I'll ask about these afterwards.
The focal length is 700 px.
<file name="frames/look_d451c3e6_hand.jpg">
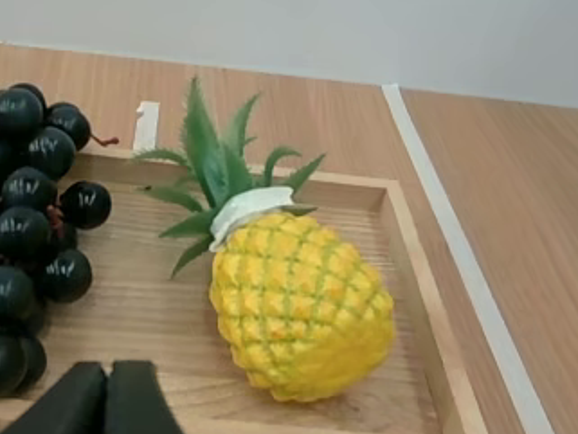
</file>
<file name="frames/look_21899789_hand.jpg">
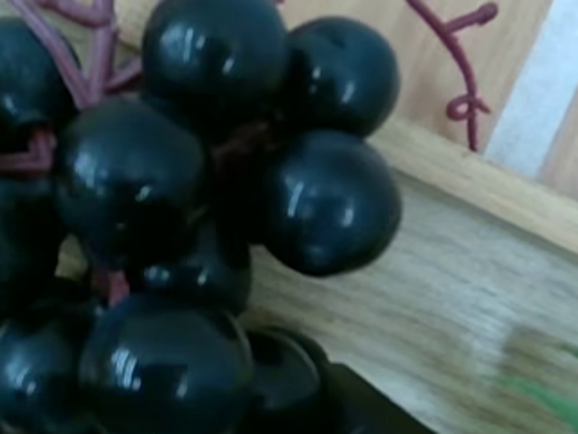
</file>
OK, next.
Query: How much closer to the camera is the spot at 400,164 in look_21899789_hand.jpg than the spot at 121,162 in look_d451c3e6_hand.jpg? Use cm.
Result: 20.9 cm
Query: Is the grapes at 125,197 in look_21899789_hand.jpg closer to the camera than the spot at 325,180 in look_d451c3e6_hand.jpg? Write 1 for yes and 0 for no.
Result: 1
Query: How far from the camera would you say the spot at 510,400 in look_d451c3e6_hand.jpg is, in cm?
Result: about 29.2 cm
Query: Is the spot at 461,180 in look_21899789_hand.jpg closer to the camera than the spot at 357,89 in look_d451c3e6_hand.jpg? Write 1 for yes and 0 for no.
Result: 1
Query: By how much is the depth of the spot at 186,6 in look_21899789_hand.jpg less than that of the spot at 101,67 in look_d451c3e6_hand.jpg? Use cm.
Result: 36.6 cm
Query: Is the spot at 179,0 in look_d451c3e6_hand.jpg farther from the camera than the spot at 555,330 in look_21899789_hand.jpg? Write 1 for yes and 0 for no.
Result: 1
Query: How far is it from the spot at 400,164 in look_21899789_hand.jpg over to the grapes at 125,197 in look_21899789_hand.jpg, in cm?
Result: about 6.0 cm
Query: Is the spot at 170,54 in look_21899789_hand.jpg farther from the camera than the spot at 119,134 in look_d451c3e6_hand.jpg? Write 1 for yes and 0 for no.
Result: 0
